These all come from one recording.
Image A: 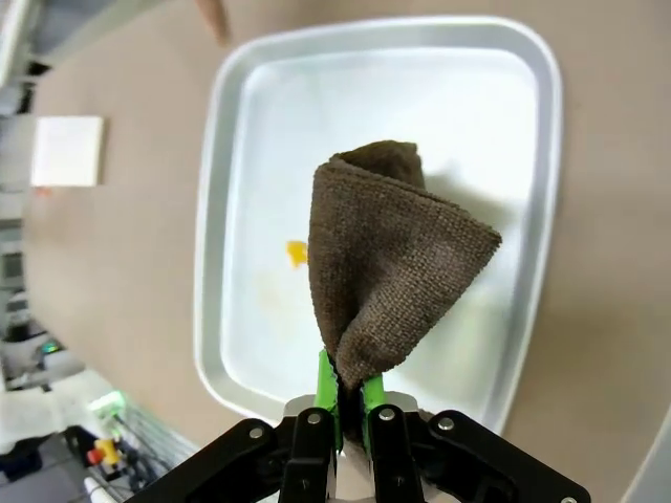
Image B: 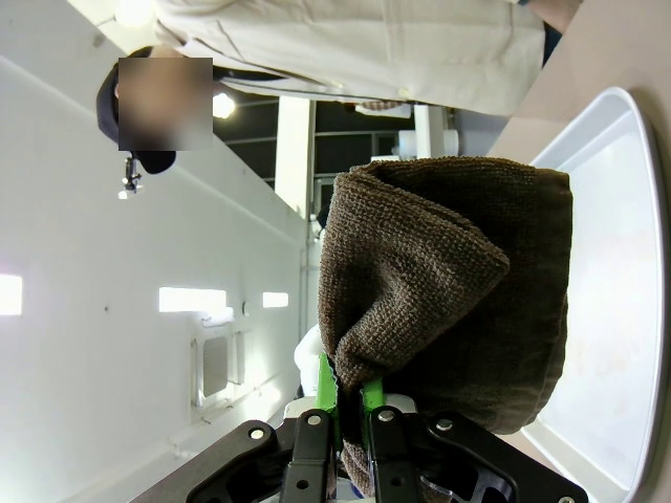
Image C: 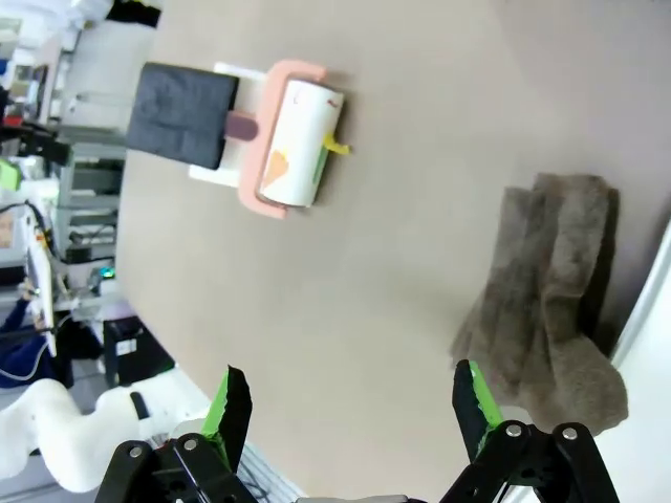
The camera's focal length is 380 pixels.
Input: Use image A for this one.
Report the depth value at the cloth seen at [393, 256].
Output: 4.6 inches
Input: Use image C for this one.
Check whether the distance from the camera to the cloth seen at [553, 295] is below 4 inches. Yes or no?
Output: no
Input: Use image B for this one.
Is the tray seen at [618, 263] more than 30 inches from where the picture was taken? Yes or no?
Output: no
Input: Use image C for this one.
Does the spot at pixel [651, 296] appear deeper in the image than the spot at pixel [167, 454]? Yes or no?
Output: yes
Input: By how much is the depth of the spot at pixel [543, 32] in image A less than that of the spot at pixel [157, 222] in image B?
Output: 90.3 inches
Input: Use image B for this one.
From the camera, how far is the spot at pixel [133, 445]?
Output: 79.8 inches
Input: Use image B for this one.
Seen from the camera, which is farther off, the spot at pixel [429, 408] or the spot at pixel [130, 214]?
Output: the spot at pixel [130, 214]
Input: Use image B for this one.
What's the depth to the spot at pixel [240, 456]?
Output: 3.4 inches
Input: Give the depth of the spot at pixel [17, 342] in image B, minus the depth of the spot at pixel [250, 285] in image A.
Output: 39.8 inches
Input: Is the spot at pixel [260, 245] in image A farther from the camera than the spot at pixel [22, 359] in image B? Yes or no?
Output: no
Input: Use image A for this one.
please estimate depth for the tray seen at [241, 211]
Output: 13.3 inches
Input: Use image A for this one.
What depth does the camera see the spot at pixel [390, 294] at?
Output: 4.6 inches
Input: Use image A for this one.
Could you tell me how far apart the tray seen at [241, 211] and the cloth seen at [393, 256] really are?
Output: 9.6 inches
